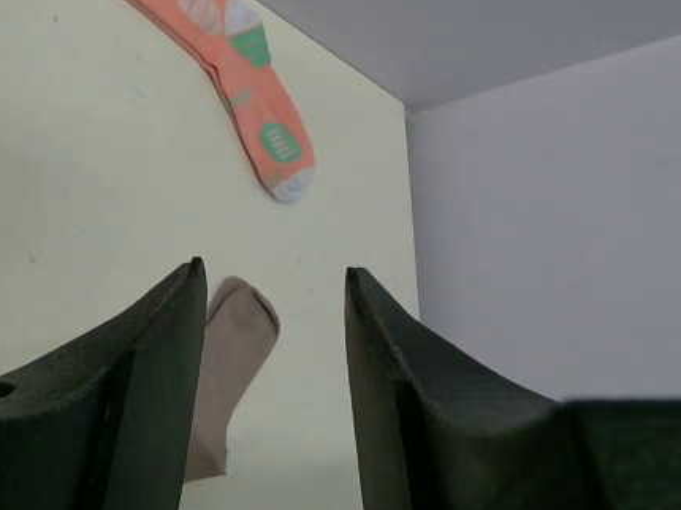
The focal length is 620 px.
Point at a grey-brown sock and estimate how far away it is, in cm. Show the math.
Pixel: (243, 327)
Opposite edges: (218, 474), (249, 285)
Size in pixels = sqrt((249 - 218)^2 + (474 - 285)^2) = 192 px
True size: about 17.5 cm
Distance from the camera = focal length * true size / size in pixels = 620 * 17.5 / 192 = 56.5 cm
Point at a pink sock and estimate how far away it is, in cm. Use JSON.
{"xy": [203, 16], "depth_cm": 61.2}
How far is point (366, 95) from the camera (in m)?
0.897
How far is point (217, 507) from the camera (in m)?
0.533
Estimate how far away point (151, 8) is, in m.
0.568
